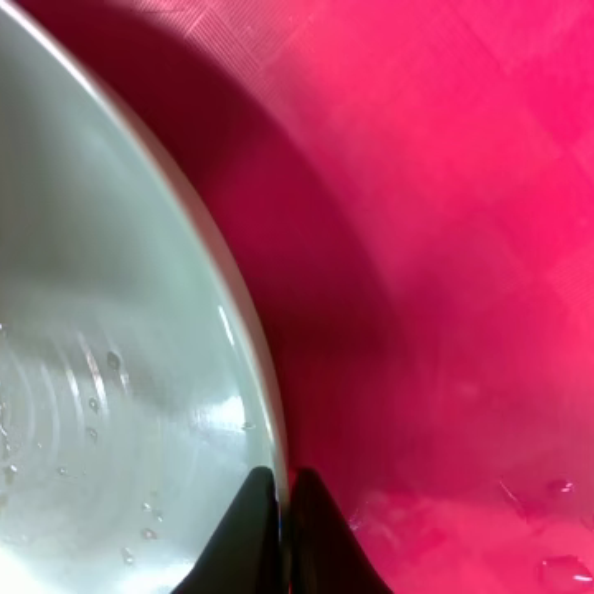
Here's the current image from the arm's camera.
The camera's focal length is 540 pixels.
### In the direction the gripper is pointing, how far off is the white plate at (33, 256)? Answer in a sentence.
Along where the gripper points, the separation between its tips and the white plate at (33, 256) is 27 millimeters.

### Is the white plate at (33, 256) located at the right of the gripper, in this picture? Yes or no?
No

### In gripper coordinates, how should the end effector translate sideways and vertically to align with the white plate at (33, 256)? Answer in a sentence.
The gripper should go 50 millimeters to the left and 34 millimeters up.

